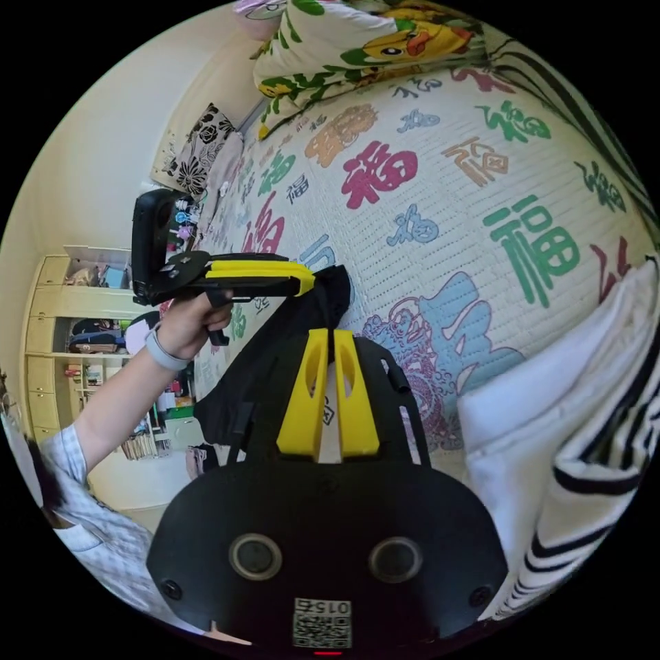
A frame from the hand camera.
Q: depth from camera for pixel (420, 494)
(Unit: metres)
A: I'd say 0.04 m.
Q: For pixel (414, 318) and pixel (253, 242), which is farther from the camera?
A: Pixel (253, 242) is deeper.
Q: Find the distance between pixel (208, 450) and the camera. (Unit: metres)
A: It's 0.85 m away.
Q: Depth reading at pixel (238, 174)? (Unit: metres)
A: 0.75 m.
